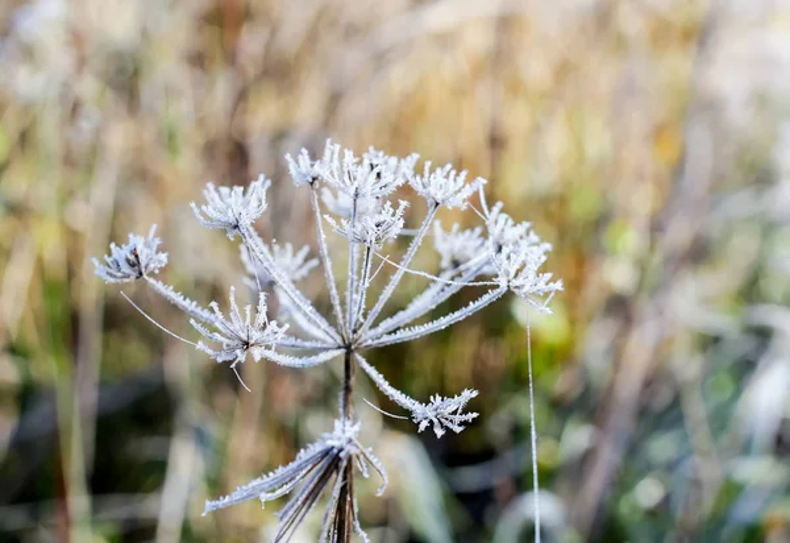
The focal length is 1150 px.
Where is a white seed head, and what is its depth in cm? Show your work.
Pixel: (365, 171)
Edge pixels: (319, 166), (412, 175)
Apparent span = sqrt((412 - 319)^2 + (175 - 166)^2) = 93 px
Actual span: about 1.4 cm
Distance from the camera = focal length * actual span / apparent span = 1150 * 1.4 / 93 = 17.3 cm
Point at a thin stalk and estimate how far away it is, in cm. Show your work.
Pixel: (327, 260)
Edge pixels: (312, 189), (340, 328)
Apparent span = sqrt((340 - 312)^2 + (328 - 189)^2) = 142 px
Actual span: about 2.2 cm
Distance from the camera = focal length * actual span / apparent span = 1150 * 2.2 / 142 = 17.8 cm
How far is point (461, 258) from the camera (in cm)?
20.0
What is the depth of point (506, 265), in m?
0.173
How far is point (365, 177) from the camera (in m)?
0.171
